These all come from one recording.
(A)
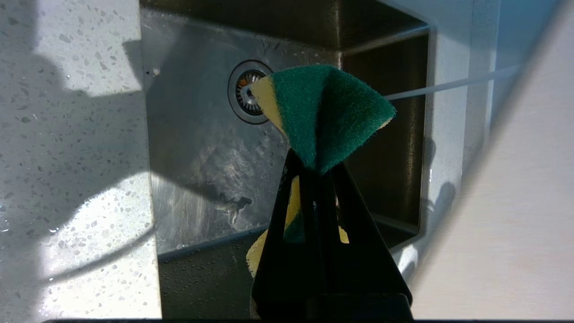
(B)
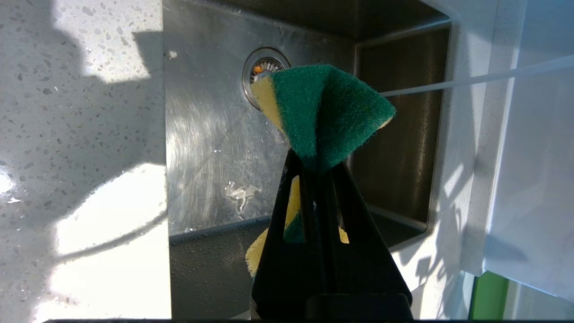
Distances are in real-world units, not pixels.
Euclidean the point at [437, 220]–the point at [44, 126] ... 59.1 centimetres
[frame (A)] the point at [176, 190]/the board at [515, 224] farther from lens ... The board at [515, 224]
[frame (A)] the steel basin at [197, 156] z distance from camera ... 48.3 centimetres
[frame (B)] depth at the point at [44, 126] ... 18.0 centimetres
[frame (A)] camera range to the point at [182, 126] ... 46.4 centimetres
